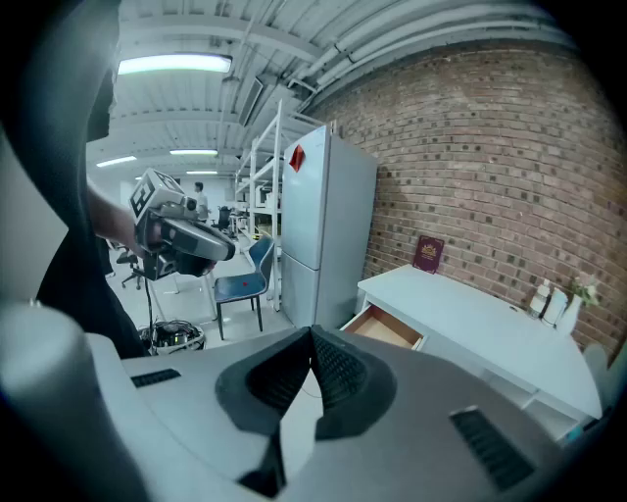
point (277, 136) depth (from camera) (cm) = 99.8
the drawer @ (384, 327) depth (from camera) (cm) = 65.4
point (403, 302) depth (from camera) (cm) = 51.9
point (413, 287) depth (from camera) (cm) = 63.4
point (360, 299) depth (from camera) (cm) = 131.5
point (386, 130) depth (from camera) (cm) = 90.8
